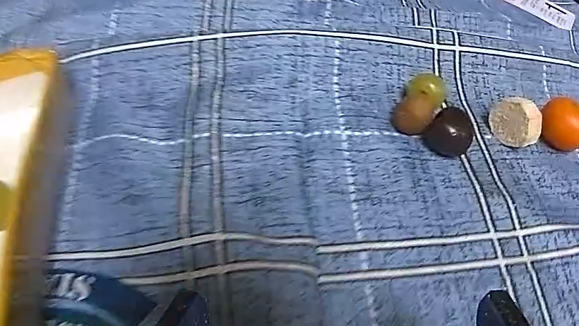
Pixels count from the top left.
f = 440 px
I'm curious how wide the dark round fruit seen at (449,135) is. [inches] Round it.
Approx. 1in.
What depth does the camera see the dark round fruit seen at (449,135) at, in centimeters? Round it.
Approx. 23cm.
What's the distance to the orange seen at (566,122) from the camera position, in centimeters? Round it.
Approx. 24cm.
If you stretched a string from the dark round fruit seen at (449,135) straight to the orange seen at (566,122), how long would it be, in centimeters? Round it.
Approx. 8cm.
